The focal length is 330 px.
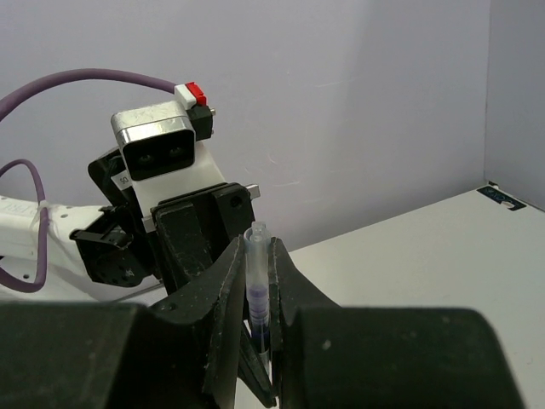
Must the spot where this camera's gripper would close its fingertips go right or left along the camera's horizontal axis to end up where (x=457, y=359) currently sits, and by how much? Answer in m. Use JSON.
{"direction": "right", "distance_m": 0.024}

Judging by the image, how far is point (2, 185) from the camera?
2.102 ft

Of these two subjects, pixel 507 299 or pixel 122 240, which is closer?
pixel 122 240

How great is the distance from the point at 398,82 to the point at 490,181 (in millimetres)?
358

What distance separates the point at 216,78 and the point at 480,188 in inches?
25.49

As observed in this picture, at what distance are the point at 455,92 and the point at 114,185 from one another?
2.361 feet

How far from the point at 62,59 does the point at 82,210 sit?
1.217 ft

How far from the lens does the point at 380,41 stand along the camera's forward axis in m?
0.64

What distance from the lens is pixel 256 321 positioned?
0.16 meters

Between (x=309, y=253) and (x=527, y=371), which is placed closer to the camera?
(x=527, y=371)

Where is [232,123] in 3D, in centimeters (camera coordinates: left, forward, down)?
(7.9, 66.4, -17.2)

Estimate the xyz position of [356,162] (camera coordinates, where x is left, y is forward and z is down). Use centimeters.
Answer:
(-18.8, 74.9, -10.6)

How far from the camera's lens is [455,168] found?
80.0 centimetres

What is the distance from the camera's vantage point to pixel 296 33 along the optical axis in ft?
2.00

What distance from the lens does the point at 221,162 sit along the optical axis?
27.45 inches

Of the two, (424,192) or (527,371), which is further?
(424,192)

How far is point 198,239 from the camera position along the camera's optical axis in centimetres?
19.9

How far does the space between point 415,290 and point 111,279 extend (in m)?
0.49

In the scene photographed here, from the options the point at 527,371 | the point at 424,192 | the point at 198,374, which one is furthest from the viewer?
the point at 424,192

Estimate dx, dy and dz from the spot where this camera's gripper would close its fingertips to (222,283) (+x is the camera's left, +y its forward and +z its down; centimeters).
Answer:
(0.8, -5.6, 0.4)

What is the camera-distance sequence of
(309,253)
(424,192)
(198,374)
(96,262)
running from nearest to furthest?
(198,374) → (96,262) → (309,253) → (424,192)

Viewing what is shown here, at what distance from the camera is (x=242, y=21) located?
585mm

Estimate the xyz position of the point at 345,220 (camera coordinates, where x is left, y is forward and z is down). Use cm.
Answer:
(-17.7, 81.3, 2.6)

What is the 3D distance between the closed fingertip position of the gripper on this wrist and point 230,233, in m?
0.06

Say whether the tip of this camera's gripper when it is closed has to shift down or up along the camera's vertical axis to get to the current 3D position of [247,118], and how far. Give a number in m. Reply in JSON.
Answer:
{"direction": "up", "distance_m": 0.197}

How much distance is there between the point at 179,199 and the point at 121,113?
0.06 m

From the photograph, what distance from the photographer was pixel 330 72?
25.63 inches
